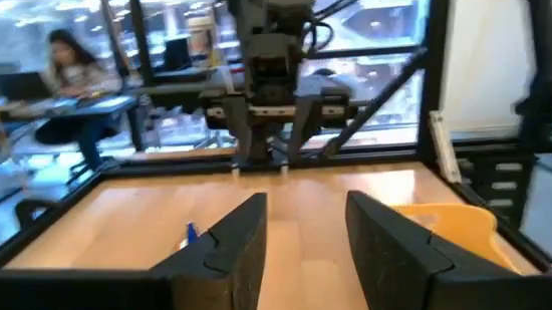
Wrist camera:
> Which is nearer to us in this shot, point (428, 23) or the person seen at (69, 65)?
point (428, 23)
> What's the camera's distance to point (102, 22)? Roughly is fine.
around 3.1 m
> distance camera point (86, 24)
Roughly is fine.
around 3.1 m
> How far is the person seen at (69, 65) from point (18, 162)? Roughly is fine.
around 1.3 m
